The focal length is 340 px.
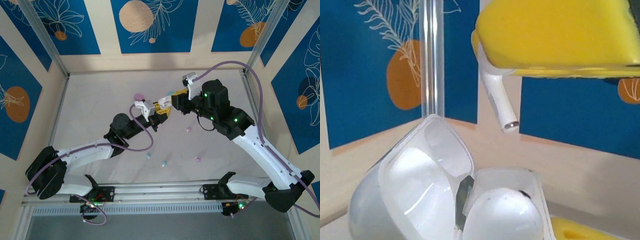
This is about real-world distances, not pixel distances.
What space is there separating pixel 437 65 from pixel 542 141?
0.307 m

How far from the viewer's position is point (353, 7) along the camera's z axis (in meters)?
0.635

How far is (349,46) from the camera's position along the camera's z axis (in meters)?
0.643

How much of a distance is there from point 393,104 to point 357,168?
0.157 m

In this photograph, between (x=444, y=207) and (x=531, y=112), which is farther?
(x=531, y=112)

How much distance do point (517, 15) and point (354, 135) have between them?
66.6 centimetres

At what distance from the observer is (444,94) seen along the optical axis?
2.767ft

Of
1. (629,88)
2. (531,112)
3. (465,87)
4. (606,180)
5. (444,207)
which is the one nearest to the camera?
(444,207)

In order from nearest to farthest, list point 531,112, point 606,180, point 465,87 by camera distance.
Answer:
point 606,180, point 531,112, point 465,87

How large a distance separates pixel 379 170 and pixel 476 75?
2.385ft

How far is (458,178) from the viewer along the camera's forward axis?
8.4cm

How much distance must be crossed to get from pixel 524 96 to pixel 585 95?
13.2 centimetres

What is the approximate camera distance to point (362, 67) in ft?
2.224

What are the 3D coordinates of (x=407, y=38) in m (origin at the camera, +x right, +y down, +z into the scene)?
(-0.161, -0.183, 0.765)

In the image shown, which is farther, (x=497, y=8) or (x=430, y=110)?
(x=430, y=110)

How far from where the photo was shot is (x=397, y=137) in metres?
0.793

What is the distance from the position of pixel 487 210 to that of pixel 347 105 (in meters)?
0.654

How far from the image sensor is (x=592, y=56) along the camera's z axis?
2.83 inches

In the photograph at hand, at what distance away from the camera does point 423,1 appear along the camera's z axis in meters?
0.772

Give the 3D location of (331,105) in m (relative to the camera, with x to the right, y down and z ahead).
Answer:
(-0.271, -0.026, 0.635)

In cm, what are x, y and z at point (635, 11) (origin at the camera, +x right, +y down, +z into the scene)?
(3.1, -2.2, 6.6)

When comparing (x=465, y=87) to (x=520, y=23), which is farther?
(x=465, y=87)

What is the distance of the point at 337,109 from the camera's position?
0.647 m
